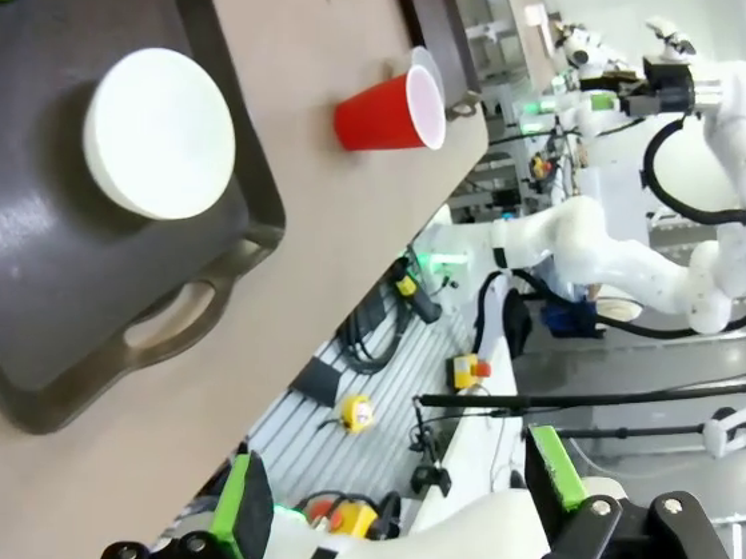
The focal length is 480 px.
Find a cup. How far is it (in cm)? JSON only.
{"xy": [398, 114], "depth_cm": 50.2}
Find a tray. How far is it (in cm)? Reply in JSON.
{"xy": [55, 270], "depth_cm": 25.4}
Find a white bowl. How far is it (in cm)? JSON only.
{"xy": [158, 131], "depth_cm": 27.2}
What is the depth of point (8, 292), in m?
0.224
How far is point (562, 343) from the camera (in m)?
4.305
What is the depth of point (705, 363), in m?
3.484
